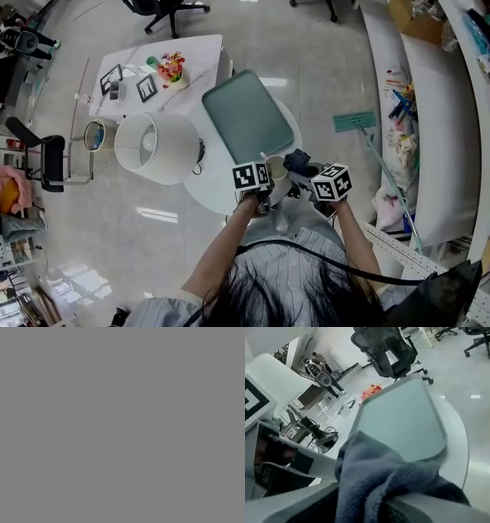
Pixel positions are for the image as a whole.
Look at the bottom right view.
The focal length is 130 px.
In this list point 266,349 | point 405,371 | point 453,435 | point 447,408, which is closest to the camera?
point 453,435

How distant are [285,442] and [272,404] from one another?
0.146 feet

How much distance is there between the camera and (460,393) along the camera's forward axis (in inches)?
45.28

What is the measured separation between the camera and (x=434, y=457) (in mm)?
190

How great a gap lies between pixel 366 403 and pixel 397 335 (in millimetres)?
1156

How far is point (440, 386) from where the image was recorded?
1417 mm

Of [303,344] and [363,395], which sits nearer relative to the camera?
[363,395]

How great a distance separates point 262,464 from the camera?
0.381ft

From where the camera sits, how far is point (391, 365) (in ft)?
4.546

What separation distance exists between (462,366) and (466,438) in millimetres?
1742

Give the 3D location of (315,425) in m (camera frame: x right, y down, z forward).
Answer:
(-0.174, 0.004, 0.426)

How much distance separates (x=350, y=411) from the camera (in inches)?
47.06

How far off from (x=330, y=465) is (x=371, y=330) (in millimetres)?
1413

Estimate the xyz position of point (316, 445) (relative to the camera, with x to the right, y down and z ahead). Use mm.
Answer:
(-174, 71, 433)

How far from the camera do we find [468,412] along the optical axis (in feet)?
3.158

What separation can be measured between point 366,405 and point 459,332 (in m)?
3.032

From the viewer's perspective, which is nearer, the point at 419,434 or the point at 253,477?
the point at 253,477

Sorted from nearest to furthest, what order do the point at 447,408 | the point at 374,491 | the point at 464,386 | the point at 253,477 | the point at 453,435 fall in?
the point at 374,491, the point at 253,477, the point at 453,435, the point at 447,408, the point at 464,386

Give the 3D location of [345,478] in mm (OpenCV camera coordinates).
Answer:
(-15, 38, 91)

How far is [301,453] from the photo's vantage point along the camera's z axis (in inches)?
5.40

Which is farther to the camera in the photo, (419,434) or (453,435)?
(419,434)

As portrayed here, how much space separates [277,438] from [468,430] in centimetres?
112.9

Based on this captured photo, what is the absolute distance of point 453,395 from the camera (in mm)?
1201
